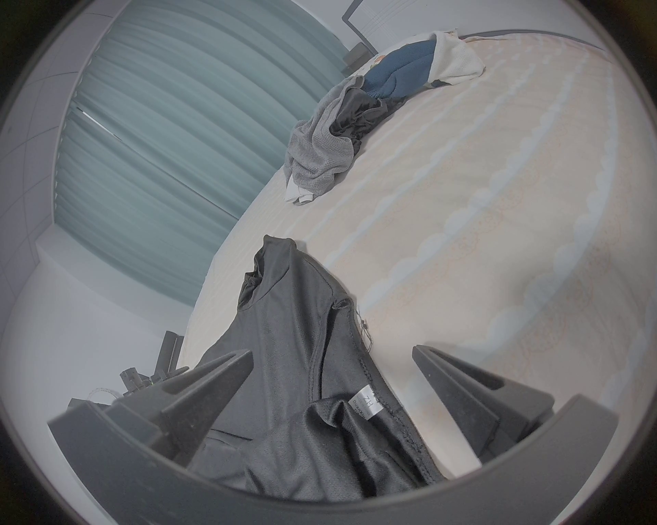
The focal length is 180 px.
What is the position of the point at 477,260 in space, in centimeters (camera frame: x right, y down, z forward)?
(9.9, -0.2, 9.7)

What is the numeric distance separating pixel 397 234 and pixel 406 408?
0.137 meters

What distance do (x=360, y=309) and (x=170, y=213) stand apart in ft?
6.633

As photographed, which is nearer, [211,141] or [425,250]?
[425,250]

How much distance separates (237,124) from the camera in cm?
104.7

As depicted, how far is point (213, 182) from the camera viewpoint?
4.193 feet

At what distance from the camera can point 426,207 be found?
5.72 inches

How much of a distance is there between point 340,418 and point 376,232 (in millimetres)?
163

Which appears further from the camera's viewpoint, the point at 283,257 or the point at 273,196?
the point at 273,196

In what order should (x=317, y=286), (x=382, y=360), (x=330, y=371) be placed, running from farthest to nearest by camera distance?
1. (x=317, y=286)
2. (x=330, y=371)
3. (x=382, y=360)

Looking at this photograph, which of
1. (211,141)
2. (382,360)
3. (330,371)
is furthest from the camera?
(211,141)

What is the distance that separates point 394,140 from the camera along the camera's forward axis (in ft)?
0.784

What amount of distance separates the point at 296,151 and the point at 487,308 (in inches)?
14.94

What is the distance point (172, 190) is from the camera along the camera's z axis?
1.202 metres

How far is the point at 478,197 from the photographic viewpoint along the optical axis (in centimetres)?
11.2

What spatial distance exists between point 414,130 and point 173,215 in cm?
200.7

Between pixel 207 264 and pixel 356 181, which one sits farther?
pixel 207 264

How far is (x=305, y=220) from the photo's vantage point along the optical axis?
31.6 centimetres

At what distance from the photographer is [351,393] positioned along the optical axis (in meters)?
0.111

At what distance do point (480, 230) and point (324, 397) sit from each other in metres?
0.176

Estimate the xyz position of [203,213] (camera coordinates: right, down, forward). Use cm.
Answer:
(-118.0, -46.7, 142.4)

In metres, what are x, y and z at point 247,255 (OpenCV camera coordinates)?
(-0.242, -0.022, 0.502)

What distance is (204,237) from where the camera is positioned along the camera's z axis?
1.585m
